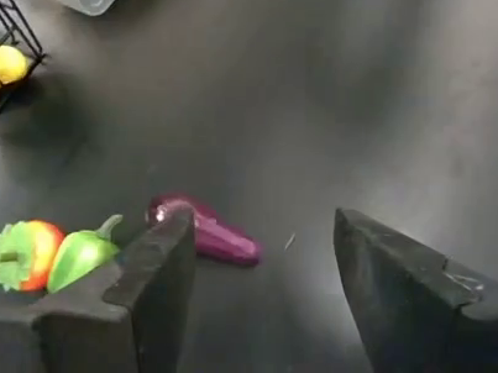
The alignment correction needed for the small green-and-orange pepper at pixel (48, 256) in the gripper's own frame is 94 mm left and 52 mm down.
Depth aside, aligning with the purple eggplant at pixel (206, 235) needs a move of 21 mm left and 44 mm down.
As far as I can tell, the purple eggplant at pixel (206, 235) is 188 mm from the camera.
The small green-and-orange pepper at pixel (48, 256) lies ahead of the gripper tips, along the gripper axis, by 60 mm.
